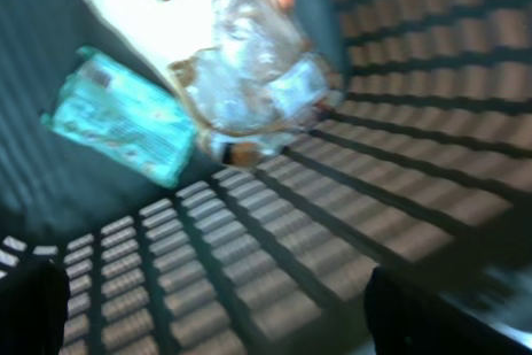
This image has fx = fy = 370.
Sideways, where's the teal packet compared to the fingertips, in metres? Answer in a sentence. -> The sideways correction needed to align the end effector with the teal packet is 0.077 m to the left.
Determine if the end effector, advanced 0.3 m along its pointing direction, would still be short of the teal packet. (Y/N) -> N.
